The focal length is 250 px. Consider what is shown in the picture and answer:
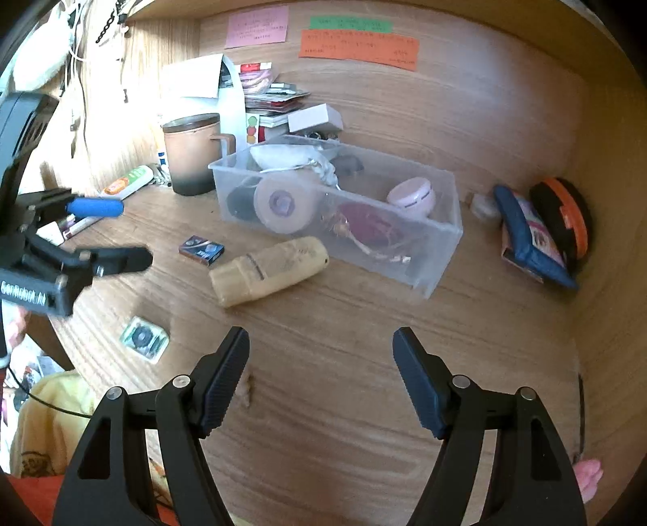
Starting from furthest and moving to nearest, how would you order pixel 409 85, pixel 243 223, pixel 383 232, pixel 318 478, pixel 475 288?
pixel 409 85 > pixel 243 223 > pixel 475 288 > pixel 383 232 > pixel 318 478

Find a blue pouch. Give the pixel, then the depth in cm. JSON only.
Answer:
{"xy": [525, 239], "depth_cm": 22.5}

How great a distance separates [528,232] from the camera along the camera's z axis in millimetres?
229

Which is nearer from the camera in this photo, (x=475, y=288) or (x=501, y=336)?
(x=501, y=336)

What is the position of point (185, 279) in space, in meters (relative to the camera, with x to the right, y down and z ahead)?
(-0.127, 0.010, 0.214)

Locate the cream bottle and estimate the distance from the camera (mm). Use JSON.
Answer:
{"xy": [268, 268], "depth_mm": 198}

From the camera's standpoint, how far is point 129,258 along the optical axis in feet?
0.383

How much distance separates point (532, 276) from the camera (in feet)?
0.850

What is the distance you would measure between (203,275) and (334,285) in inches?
4.89

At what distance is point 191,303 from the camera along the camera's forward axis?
0.639ft

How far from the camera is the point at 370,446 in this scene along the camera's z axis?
12.5cm

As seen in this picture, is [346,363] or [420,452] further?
[346,363]

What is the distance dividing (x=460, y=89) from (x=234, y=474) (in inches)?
20.77

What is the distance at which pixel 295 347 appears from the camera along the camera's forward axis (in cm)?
17.7

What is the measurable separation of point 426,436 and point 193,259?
257 millimetres

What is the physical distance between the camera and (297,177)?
0.781ft

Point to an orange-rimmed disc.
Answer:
[566, 218]

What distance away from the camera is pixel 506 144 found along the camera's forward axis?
29.6cm

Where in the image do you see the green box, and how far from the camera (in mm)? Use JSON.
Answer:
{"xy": [144, 339], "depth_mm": 148}

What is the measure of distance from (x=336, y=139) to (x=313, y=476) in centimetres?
44.6

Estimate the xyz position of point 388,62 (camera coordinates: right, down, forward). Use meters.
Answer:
(0.115, -0.342, 0.297)
